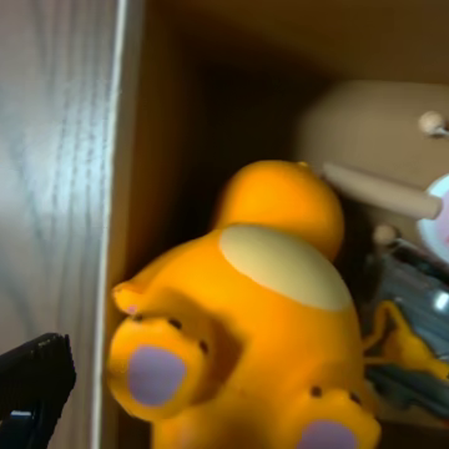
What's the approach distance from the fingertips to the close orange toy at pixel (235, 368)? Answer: 12 mm
